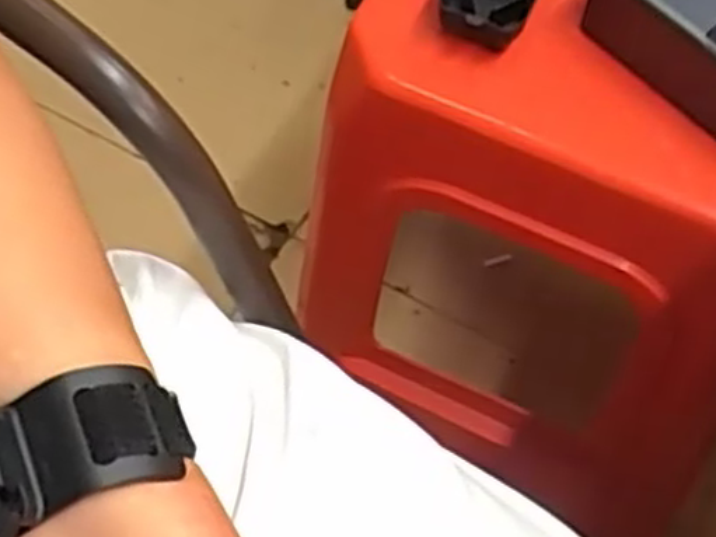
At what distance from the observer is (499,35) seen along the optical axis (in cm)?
57.7

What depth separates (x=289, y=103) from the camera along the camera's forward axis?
49.33 inches

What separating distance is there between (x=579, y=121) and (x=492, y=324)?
1.654ft

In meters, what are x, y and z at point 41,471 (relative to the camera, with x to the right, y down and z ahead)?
(-0.085, 0.055, 0.263)

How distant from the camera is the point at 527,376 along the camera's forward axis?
1.018 metres

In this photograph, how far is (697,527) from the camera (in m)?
0.926

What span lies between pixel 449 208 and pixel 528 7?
12.6 cm

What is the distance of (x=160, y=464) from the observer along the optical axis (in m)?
0.269

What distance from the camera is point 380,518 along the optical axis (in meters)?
0.409

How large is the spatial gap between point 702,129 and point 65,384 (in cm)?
41.0

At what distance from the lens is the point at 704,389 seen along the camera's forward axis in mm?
675

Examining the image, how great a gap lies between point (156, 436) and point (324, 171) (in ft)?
1.476

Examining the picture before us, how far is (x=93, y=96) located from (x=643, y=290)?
0.346 m

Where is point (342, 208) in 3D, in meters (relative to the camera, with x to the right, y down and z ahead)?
(-0.011, -0.041, 0.714)

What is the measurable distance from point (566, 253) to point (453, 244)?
500mm

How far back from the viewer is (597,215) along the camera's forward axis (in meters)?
0.583

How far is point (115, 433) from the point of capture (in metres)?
0.264

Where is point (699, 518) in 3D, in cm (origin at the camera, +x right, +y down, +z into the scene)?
(32.8, 24.0, 93.0)
